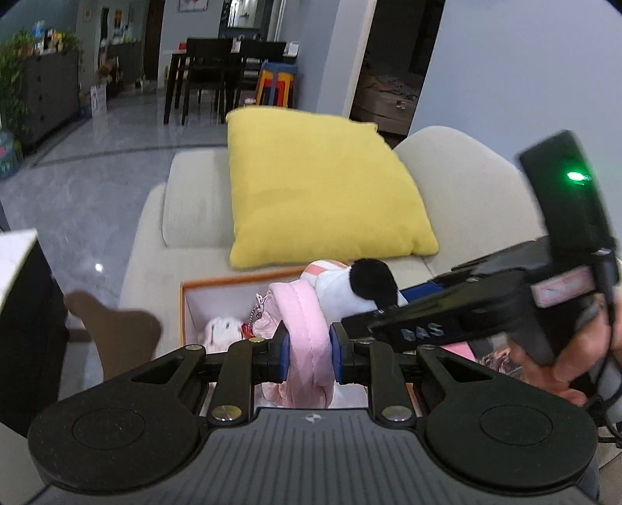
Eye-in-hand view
Is it the surface at [426, 259] or the soft pink padded pouch located at [307, 330] that's closer to the camera?
soft pink padded pouch located at [307, 330]

How far back from the lens is the orange-rimmed white box located at [218, 286] in millimeters? A rough figure will do. Leave out the unit.
339

Tell me the distance from the viewpoint to the beige sofa located at [459, 187]. (in millimeters) A rough figure will do. Leave out the unit.
583

For the surface at [143, 168] and the surface at [186, 166], which is farther from the camera?
surface at [143, 168]

Would you say the surface at [111, 52] or the surface at [285, 95] is farther from the camera?
surface at [111, 52]

What distance separates the soft pink padded pouch located at [307, 330] from the beige sofa located at [459, 187] in millimeters? A rough figure will do. Leave out the unit.
597

Depth estimate for the surface at [133, 50], please. (in millimeters) A rough figure will do. Leave out the unit.
2687

